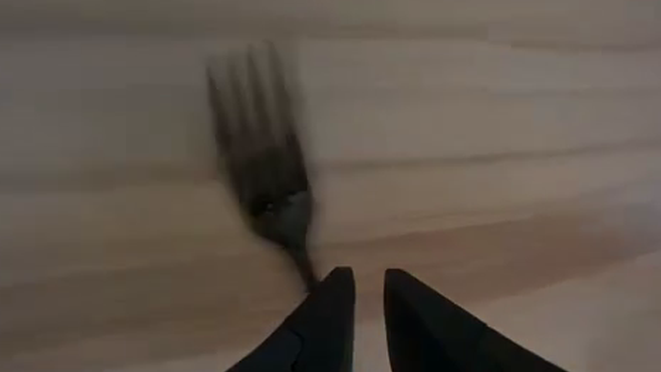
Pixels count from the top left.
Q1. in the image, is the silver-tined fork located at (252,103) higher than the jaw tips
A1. Yes.

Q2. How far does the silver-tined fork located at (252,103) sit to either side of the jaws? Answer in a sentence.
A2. The left-right offset of the silver-tined fork located at (252,103) with respect to the end effector is 32 mm to the left.

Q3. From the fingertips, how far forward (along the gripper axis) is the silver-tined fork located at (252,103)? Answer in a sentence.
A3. Depth-wise, along the approach, the silver-tined fork located at (252,103) lies in front of the fingers by 31 mm.

